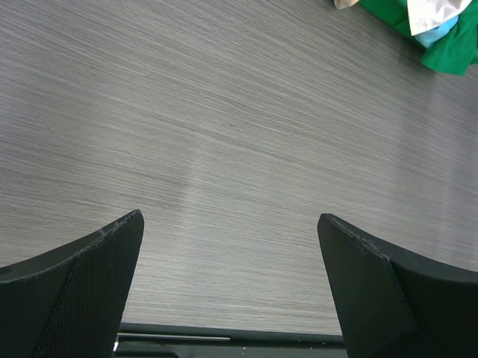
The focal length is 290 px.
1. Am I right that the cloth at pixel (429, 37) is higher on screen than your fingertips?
Yes.
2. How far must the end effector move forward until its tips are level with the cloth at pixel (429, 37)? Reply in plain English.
Depth-wise, along the approach, the cloth at pixel (429, 37) lies in front of the fingers by 33.7 centimeters.
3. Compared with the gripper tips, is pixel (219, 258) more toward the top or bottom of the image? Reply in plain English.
Pixel (219, 258) is closer to the bottom edge than the gripper tips.
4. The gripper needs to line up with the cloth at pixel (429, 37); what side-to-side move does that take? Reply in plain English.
The arm's lateral step to align the jaws with the cloth at pixel (429, 37) is 27.6 centimeters right.
